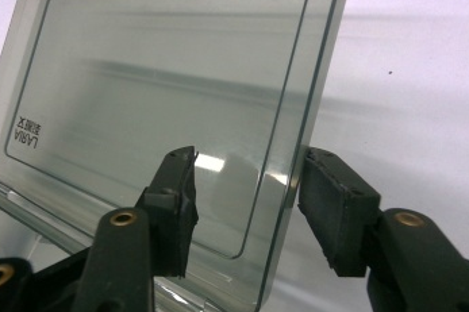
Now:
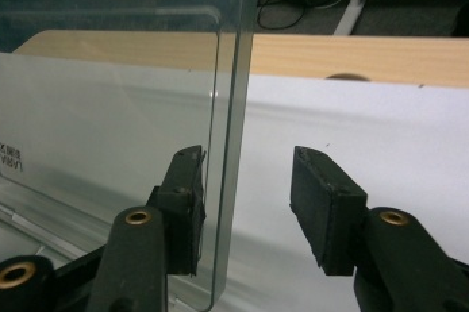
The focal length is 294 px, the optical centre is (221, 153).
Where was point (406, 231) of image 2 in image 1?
on the gripper
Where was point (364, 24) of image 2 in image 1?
out of view
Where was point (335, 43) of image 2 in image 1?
out of view
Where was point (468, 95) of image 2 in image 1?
out of view
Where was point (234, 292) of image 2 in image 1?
[282, 272]
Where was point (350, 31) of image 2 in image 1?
out of view
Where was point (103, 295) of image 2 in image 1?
on the gripper
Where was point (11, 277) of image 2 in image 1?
on the gripper
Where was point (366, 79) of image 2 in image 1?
out of view
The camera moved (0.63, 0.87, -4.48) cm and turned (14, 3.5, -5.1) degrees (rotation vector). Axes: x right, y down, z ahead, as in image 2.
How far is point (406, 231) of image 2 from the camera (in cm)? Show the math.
In image 1: it moves with the camera, so can't triangulate
Depth by eye ≈ 6.6 cm
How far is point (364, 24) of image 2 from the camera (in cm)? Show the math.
In image 1: out of view, so can't triangulate
Depth by eye ≈ 130.6 cm
